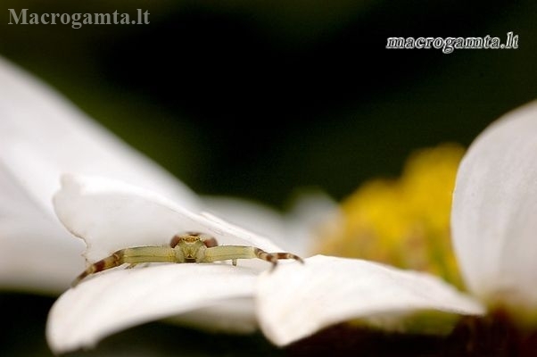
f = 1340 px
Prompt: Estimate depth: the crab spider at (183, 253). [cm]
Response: It's about 6.7 centimeters away.

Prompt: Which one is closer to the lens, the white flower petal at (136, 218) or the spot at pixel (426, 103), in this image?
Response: the white flower petal at (136, 218)

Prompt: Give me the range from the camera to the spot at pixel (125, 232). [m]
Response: I'd say 0.069 meters.

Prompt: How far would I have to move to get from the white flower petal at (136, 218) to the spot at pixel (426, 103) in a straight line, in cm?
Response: Just about 3.9 centimeters.

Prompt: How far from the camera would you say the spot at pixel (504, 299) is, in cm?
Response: I'd estimate 7.2 centimeters.

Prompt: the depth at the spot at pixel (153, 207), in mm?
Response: Maybe 66 millimeters.

